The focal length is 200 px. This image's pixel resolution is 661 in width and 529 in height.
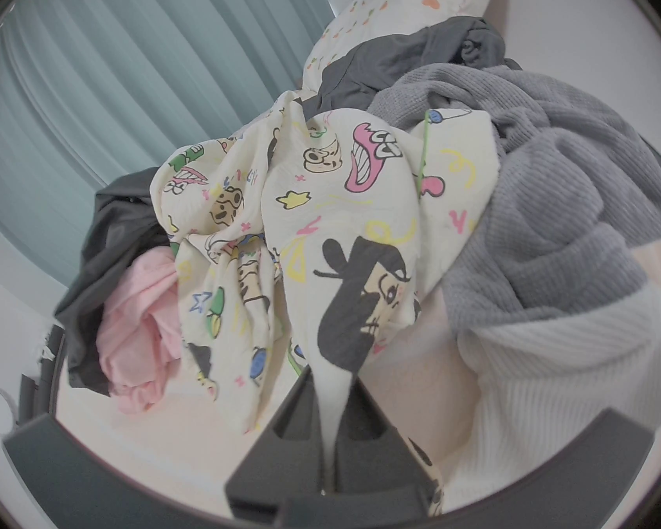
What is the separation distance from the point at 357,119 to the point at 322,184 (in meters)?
0.049

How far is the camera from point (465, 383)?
8.3 cm

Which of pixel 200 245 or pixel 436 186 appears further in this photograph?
pixel 200 245

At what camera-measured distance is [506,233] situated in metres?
0.074

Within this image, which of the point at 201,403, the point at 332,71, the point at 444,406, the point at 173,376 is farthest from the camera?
the point at 332,71

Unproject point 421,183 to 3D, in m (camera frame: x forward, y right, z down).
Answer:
(0.102, 0.051, -0.045)

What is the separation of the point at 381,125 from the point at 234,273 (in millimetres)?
142

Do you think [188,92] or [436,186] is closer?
[436,186]

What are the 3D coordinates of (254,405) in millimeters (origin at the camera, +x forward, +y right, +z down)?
(108, -47, 89)

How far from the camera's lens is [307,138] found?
0.465 feet

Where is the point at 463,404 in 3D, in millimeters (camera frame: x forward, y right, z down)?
(78, 67, 70)

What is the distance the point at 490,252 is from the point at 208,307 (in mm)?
192

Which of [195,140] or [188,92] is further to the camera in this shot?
[195,140]

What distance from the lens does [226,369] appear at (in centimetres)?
12.5

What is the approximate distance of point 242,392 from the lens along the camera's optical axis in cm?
11.4

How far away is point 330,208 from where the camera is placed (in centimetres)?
9.7

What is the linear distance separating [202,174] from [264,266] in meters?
0.112

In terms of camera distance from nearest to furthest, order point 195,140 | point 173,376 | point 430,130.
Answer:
point 430,130, point 173,376, point 195,140

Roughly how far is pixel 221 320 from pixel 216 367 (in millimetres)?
41

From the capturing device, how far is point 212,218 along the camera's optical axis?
0.151 meters

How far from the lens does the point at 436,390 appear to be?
0.286 feet

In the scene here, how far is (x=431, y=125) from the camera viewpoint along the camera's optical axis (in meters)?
0.105

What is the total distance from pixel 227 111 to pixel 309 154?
116.6 centimetres
